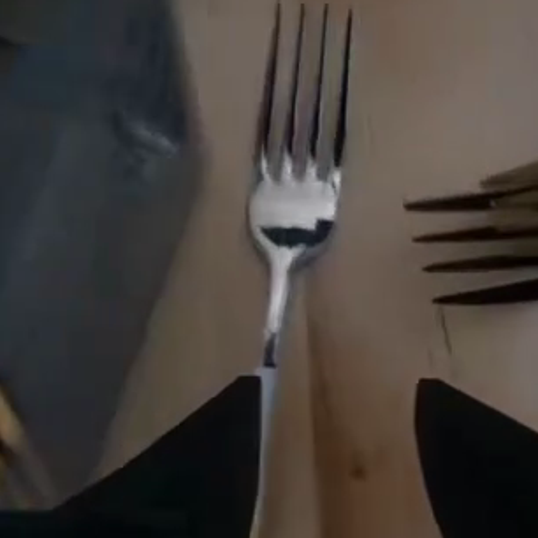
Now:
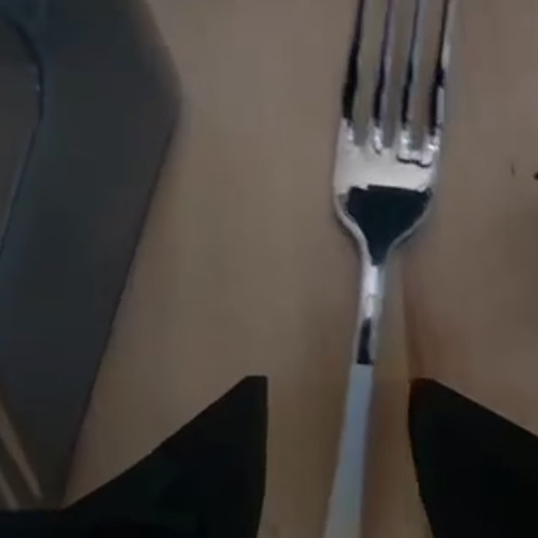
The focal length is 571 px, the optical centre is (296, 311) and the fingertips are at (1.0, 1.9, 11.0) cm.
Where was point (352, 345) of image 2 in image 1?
[261, 350]
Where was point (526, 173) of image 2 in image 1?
[409, 205]
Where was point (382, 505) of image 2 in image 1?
[282, 504]
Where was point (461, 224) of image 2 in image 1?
[360, 249]
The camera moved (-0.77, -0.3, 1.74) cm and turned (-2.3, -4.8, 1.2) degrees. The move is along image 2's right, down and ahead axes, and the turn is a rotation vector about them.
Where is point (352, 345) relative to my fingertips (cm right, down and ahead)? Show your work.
In image 1: (261, 350)
Lens distortion: small
Without the rotation = (261, 350) rotated by (2.3, 4.8, -1.2) degrees = (309, 327)
Parallax in x = 309 - 352 = -43 px
Pixels from centre = 309 - 296 = 13 px
Depth = (focal length · move right - pixels from centre · move ahead) / parallax = (571 · (-0.77) - 13 · 1.74) / (-43) = (-439.67 - 22.62) / (-43) = -462.29 / (-43) = 10.8 cm
Right of the camera = (x - centre x) · depth / focal length = (352 - 296) · 10.8 / 571 = 1.1 cm
Down from the camera = (y - centre y) · depth / focal length = (345 - 311) · 10.8 / 571 = 0.6 cm
From the fingertips = (right, down, depth) - fingertips = (1.1, 0.6, 10.8) - (1.0, 1.9, 11.0) = (0.1, -1.3, -0.2) cm
Between the fingers? maybe
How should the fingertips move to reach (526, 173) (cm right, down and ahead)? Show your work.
In image 1: (409, 205)
Lens distortion: small
Without the rotation = (409, 205) rotated by (2.3, 4.8, -1.2) degrees = (458, 176)
Parallax in x = 458 - 526 = -68 px
Pixels from centre = 458 - 296 = 162 px
Depth = (focal length · move right - pixels from centre · move ahead) / parallax = (571 · (-0.77) - 162 · 1.74) / (-68) = (-439.67 - 281.88) / (-68) = -721.55 / (-68) = 10.6 cm
Right of the camera = (x - centre x) · depth / focal length = (526 - 296) · 10.6 / 571 = 4.3 cm
Down from the camera = (y - centre y) · depth / focal length = (173 - 311) · 10.6 / 571 = -2.6 cm
From the fingertips = (right, down, depth) - fingertips = (4.3, -2.6, 10.6) - (1.0, 1.9, 11.0) = (3.3, -4.5, -0.4) cm
Between the fingers? no
